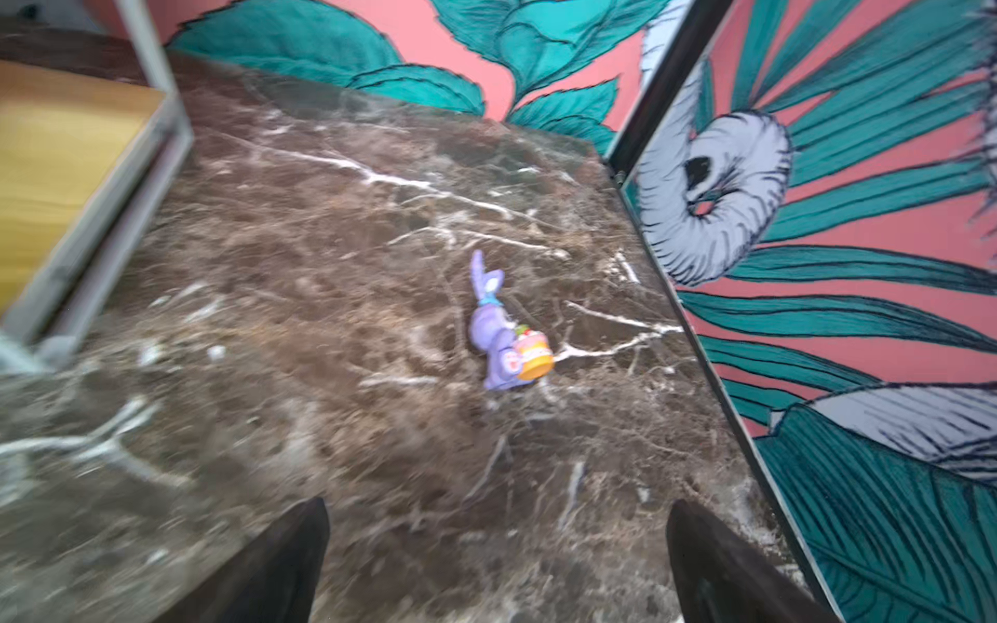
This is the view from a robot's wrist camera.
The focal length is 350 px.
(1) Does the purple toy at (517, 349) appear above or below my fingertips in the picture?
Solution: The purple toy at (517, 349) appears above the fingertips in the picture.
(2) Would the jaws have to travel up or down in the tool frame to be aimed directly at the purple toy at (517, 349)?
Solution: It's down.
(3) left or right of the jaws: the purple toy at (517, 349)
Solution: Right, that's it.
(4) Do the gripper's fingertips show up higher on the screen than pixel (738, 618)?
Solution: Yes.
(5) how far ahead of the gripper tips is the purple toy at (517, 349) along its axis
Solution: 12.9 cm along the approach axis.
